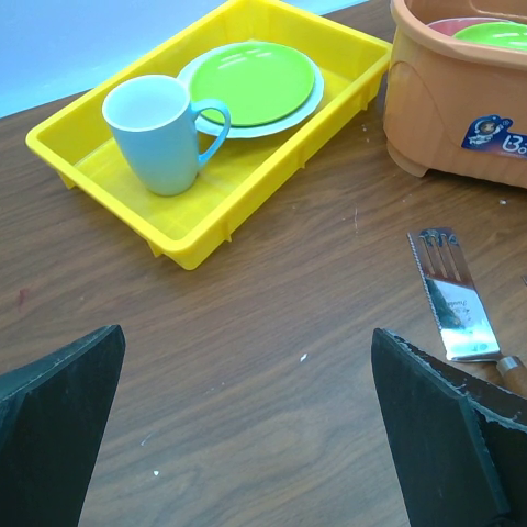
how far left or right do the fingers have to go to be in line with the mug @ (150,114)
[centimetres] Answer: left by 11 cm
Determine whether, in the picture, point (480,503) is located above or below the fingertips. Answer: below
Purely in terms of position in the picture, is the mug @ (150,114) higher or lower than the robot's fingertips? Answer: higher
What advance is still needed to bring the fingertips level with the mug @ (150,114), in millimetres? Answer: 316 mm
